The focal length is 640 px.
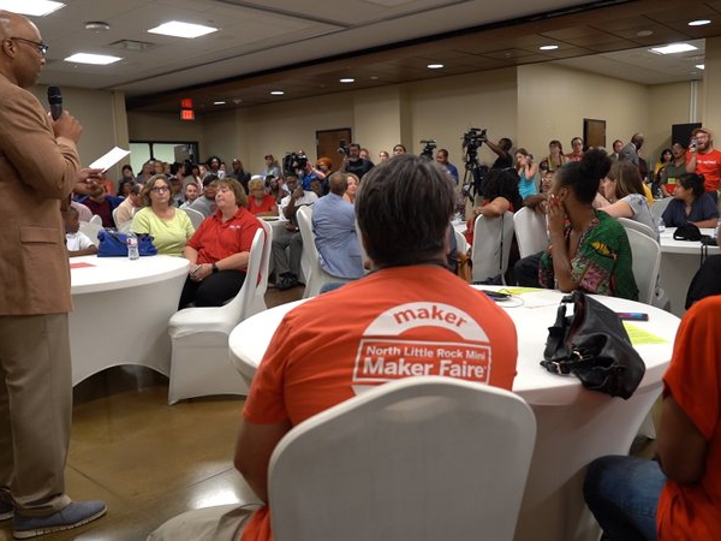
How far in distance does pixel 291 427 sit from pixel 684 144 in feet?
31.7

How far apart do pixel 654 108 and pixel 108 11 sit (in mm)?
11840

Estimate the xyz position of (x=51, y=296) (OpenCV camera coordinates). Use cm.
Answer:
(-91, 8, 192)

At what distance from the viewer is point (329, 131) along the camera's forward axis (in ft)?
43.4

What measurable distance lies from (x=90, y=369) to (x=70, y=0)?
472 cm

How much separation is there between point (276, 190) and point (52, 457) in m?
7.26

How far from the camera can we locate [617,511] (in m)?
1.34

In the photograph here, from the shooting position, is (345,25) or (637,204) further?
(345,25)

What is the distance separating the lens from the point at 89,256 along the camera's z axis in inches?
151

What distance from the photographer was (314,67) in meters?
10.1

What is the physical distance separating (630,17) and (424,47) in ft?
8.88

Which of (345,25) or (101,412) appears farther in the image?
(345,25)

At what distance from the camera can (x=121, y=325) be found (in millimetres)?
3264

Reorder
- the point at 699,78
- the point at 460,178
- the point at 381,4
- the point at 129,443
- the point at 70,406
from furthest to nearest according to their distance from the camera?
1. the point at 699,78
2. the point at 460,178
3. the point at 381,4
4. the point at 129,443
5. the point at 70,406

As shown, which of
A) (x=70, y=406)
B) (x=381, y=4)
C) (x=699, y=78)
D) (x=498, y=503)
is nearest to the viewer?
(x=498, y=503)

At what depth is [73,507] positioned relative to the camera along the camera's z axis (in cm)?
218

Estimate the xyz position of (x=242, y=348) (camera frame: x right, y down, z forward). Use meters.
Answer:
(-0.31, 0.20, 1.67)

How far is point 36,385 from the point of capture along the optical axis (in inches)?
76.5

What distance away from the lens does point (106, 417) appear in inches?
125

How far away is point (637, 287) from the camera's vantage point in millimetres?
2493

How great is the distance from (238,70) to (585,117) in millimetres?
6325

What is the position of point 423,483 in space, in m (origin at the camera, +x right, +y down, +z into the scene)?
(0.09, 0.29, 0.87)
